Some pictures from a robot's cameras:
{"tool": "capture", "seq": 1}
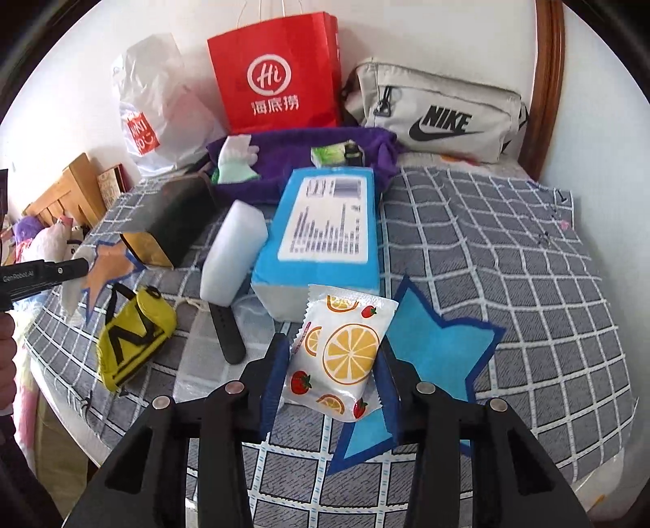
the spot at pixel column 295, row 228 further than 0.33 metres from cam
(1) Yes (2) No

(2) No

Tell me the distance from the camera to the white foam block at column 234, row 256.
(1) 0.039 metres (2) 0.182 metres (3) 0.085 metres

(2) 0.182 metres

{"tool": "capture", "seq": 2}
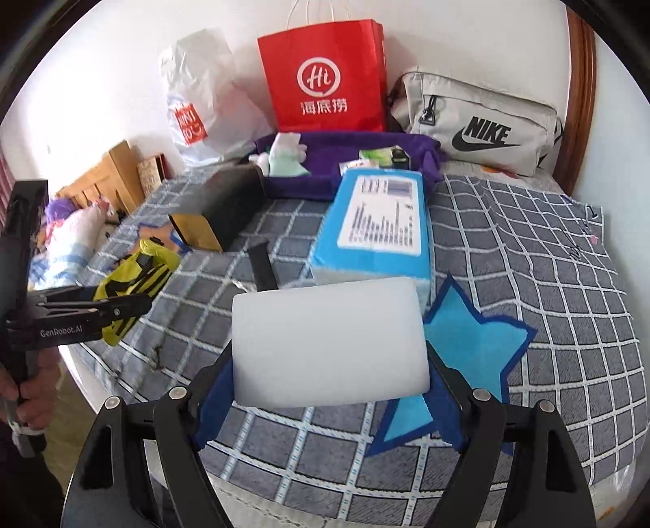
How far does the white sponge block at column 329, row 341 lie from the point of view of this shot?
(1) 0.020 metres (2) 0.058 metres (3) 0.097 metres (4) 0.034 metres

(3) 0.097 metres

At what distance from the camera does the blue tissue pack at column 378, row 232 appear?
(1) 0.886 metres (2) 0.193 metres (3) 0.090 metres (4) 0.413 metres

(2) 0.193 metres

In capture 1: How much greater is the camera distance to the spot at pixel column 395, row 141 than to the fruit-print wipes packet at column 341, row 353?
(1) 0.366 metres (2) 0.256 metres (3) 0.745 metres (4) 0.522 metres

(2) 0.256 metres

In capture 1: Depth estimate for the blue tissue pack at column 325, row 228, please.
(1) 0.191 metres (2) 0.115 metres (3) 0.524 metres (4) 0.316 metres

(1) 0.191 metres

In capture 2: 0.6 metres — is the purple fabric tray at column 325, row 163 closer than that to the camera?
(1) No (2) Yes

(2) Yes

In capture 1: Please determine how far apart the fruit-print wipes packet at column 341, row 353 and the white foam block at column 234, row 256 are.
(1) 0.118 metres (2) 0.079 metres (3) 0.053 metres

(1) 0.118 metres

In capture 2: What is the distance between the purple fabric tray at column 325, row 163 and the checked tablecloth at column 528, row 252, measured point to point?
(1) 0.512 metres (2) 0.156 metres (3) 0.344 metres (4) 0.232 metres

(3) 0.344 metres

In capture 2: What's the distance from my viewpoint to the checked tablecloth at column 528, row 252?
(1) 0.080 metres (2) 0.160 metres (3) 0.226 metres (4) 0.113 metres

(3) 0.226 metres

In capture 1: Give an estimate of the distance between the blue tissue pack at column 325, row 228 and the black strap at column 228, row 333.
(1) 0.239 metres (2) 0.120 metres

(2) 0.120 metres

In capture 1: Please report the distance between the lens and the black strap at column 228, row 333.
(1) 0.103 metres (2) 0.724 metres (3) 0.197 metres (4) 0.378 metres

(3) 0.197 metres

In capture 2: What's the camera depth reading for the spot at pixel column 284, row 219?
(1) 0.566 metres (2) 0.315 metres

(2) 0.315 metres

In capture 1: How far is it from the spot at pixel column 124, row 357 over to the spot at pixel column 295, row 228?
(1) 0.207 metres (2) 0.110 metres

(1) 0.207 metres

